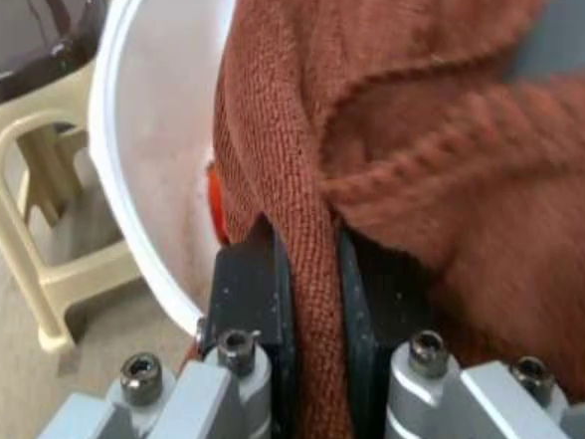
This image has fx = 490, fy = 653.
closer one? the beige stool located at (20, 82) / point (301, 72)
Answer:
Point (301, 72).
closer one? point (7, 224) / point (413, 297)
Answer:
Point (413, 297).
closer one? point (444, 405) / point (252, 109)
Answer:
Point (444, 405).
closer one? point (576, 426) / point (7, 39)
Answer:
Point (576, 426).
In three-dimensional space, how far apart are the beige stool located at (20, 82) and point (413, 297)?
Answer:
About 31.6in.
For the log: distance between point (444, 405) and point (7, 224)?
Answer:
About 35.7in.
